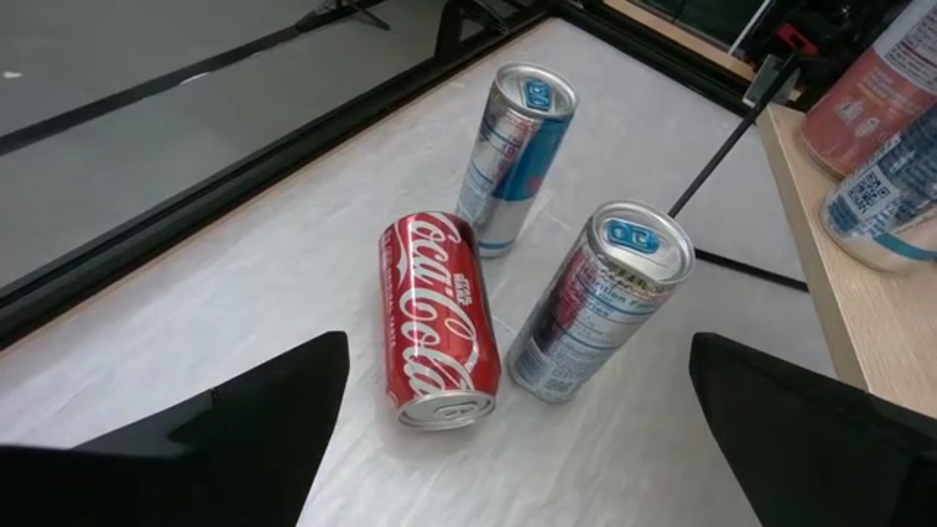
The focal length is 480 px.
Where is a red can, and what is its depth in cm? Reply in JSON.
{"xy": [441, 349], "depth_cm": 24.1}
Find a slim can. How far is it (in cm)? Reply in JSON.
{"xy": [880, 207], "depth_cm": 21.0}
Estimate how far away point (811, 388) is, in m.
0.075
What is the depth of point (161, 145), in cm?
143.7
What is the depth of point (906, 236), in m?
0.206
